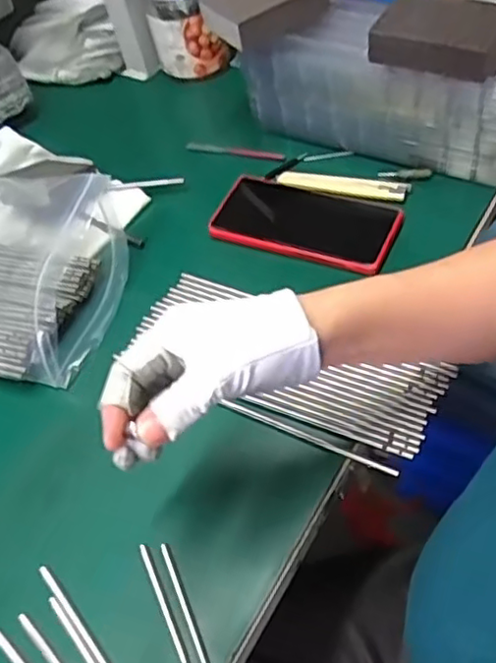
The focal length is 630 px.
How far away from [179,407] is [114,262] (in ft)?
0.923

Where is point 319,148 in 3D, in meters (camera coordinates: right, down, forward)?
(0.076, -0.178, 0.676)

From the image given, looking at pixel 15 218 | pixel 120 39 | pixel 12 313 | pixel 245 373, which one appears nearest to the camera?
pixel 245 373

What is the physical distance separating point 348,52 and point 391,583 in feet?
1.510

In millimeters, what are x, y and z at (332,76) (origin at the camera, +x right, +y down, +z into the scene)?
(79, -220, 604)

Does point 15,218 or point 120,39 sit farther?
point 120,39

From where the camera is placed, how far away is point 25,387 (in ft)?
1.753

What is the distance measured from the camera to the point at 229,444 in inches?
18.31

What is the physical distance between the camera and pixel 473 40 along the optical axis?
515 mm

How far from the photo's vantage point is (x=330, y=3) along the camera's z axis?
64.3 cm

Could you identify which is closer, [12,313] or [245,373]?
[245,373]

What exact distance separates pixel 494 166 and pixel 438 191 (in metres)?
0.054

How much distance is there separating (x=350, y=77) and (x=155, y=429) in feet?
1.323

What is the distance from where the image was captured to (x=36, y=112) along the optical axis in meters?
0.796

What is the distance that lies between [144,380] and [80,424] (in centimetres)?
18.5

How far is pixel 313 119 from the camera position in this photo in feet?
2.125

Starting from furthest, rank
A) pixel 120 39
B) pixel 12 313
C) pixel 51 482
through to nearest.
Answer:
pixel 120 39
pixel 12 313
pixel 51 482

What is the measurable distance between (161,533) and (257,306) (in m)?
0.197

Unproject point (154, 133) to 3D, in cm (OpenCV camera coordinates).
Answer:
(-10.2, -21.8, 79.3)

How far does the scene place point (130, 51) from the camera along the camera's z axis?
0.782 metres

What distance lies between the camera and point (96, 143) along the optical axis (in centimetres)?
80.9

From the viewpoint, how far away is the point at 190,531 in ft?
1.470
